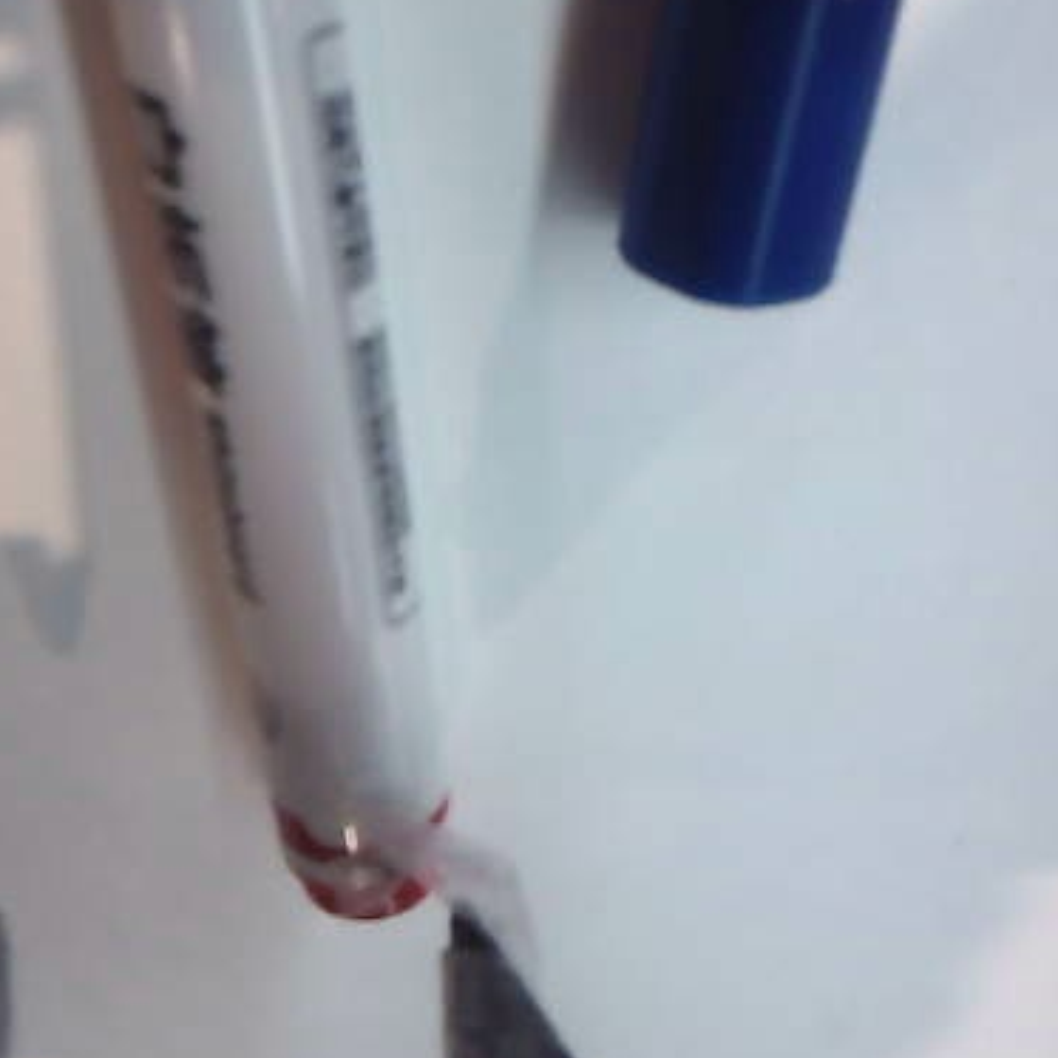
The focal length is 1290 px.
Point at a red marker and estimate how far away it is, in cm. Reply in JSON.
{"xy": [262, 299], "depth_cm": 9.1}
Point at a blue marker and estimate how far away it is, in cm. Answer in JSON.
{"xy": [784, 18], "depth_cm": 8.3}
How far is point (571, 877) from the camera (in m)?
0.13
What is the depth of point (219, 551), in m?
0.11
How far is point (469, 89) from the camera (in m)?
0.10
